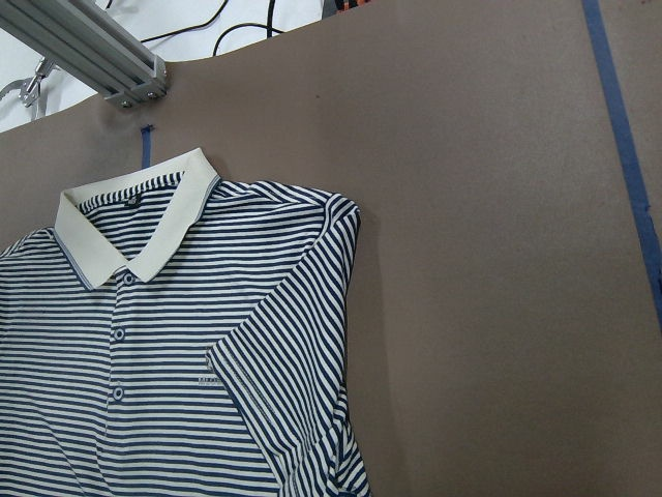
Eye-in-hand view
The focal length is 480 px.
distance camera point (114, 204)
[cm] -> 46.1 cm
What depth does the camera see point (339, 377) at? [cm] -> 32.9 cm
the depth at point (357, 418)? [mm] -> 334 mm
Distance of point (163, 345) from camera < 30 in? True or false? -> true
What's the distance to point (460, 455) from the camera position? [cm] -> 30.4 cm
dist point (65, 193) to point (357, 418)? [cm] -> 36.4 cm
